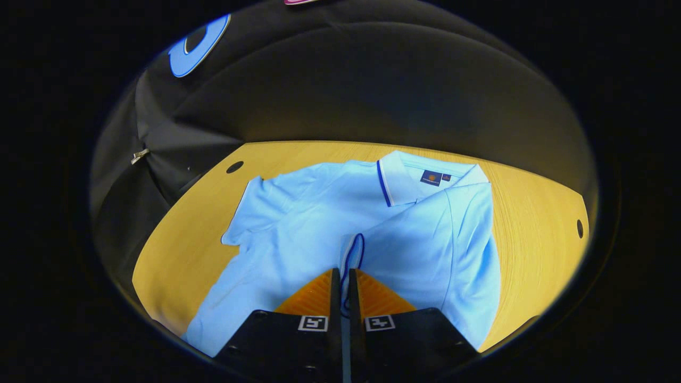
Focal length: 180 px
From the viewpoint of this shot, is point (277, 89) under 0.1 metres away? Answer yes or no.
no
For my depth test, please say which of point (223, 267) and point (292, 96) is the farther object.
point (292, 96)
Point (228, 142) to point (277, 89), how far? No need to be exact.
0.34 metres
How much farther than point (246, 188) is point (255, 167) from the camera? No need to be exact.
0.06 metres
Which of these is closer to the viewer: point (228, 142) or point (239, 290)?
point (239, 290)
